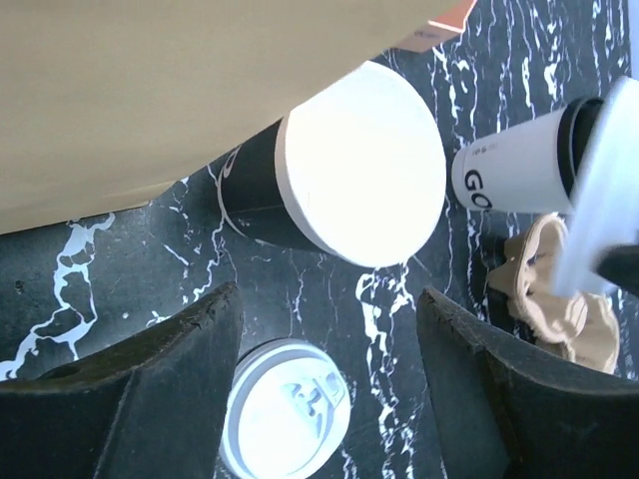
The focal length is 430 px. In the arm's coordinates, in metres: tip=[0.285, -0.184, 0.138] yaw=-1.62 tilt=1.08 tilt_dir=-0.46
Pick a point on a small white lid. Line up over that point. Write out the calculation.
Small white lid: pixel (634, 130)
Spot straight below the gripper: (200, 285)
Gap right in the image: about 0.070 m
Gap up in the image: about 0.054 m
Image right, in the arm's axes = (cos(yaw), sin(yaw)) = (cos(-1.62), sin(-1.62)) = (-0.049, -0.999)
Image up, in the arm's axes = (-sin(yaw), cos(yaw)) = (0.999, -0.049)
Move = gap right * image right + gap up * image up = 0.070 * (-0.049, -0.999) + 0.054 * (0.999, -0.049) = (0.051, -0.073) m
New position = tip + move = (0.285, -0.184) + (0.051, -0.073) = (0.336, -0.257) m
Distance to move = sqrt(0.051^2 + (-0.073)^2) = 0.089 m
Lined up before moving (within 0.02 m)? 0.089 >= 0.02, so no
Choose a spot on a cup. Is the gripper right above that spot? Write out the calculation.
Cup: pixel (514, 170)
Spot straight below the gripper: (200, 285)
Gap right in the image: about 0.213 m
Gap up in the image: about 0.085 m
Image right, in the arm's axes = (cos(yaw), sin(yaw)) = (cos(-1.62), sin(-1.62)) = (-0.049, -0.999)
Image up, in the arm's axes = (-sin(yaw), cos(yaw)) = (0.999, -0.049)
Move = gap right * image right + gap up * image up = 0.213 * (-0.049, -0.999) + 0.085 * (0.999, -0.049) = (0.074, -0.217) m
New position = tip + move = (0.285, -0.184) + (0.074, -0.217) = (0.359, -0.401) m
Distance to move = sqrt(0.074^2 + (-0.217)^2) = 0.229 m
Lined up (within 0.02 m)? 0.229 >= 0.02, so no
